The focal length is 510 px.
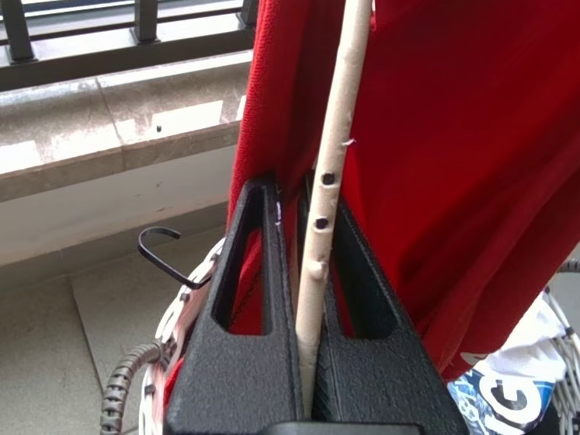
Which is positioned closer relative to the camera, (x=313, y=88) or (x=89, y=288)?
(x=313, y=88)

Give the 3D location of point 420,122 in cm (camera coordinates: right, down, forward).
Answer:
(3.8, -2.8, 15.2)

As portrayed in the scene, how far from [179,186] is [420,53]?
55.7 centimetres

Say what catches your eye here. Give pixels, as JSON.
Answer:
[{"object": "hanger", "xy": [336, 130]}]

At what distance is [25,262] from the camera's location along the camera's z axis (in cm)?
64.2

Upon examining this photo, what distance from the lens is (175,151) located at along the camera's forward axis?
57.1 cm

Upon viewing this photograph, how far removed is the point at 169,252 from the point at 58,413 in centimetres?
27.6

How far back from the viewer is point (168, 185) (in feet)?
2.122

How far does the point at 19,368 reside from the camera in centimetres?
64.5

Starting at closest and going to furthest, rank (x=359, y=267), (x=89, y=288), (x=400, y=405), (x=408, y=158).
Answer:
(x=400, y=405), (x=359, y=267), (x=408, y=158), (x=89, y=288)

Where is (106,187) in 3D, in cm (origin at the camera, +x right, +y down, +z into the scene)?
(-21.7, -3.5, 57.5)

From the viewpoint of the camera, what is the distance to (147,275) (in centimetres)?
76.1

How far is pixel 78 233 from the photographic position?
25.57 inches

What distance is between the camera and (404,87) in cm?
14.5

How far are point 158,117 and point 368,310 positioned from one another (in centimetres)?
50.8

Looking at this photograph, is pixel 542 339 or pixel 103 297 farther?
pixel 103 297

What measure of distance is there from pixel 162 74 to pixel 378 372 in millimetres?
574

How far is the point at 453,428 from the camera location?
72 millimetres
